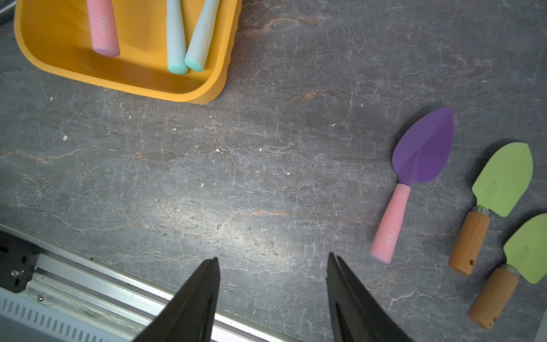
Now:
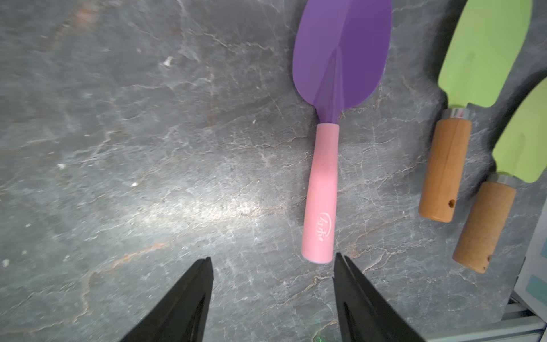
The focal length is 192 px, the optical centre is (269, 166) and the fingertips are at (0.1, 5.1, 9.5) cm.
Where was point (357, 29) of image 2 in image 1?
[432, 145]
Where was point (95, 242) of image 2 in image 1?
[250, 195]
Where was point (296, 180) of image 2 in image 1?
[373, 211]
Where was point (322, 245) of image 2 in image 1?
[388, 250]
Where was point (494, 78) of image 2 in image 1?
[508, 201]
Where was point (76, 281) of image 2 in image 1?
[226, 213]
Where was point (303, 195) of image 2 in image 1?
[376, 221]
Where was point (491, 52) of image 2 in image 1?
[506, 185]
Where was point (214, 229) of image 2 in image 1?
[315, 219]
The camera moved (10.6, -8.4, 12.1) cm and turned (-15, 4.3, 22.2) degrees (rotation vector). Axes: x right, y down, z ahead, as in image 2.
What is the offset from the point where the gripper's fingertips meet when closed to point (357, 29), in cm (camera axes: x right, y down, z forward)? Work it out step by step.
In image 1: (432, 145)
Lens distortion: small
Corrected for the turn = (432, 145) rotated by (15, -4.3, -22.2) degrees = (394, 33)
Disparity in x = 394 - 357 = 37 px
Pixels from centre = 394 - 269 = 125 px
Depth = (focal length × move right - pixels from centre × move ahead) / disparity = (192 × 10.6 - 125 × 12.1) / 37 = (2035.2 - 1512.5) / 37 = 522.7 / 37 = 14.1 cm
Right of the camera ≈ 6.5 cm
Down from the camera ≈ -9.4 cm
Offset = (right, down, depth) - fingertips = (6.5, -9.4, 14.1) - (0.1, 5.1, 9.5) = (6.4, -14.5, 4.6) cm
Between the fingers? no
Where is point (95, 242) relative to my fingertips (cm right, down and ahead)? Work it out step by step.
In image 1: (250, 195)
Lens distortion: small
Corrected for the turn = (250, 195) rotated by (15, -4.3, -22.2) degrees = (239, 154)
Disparity in x = 239 - 95 = 144 px
Pixels from centre = 239 - 269 = -30 px
Depth = (focal length × move right - pixels from centre × move ahead) / disparity = (192 × 10.6 - (-30) × 12.1) / 144 = (2035.2 - (-363)) / 144 = 2398.2 / 144 = 16.7 cm
Right of the camera ≈ -15.2 cm
Down from the camera ≈ 6.2 cm
Offset = (right, down, depth) - fingertips = (-15.2, 6.2, 16.7) - (0.1, 5.1, 9.5) = (-15.3, 1.1, 7.2) cm
Between the fingers? no
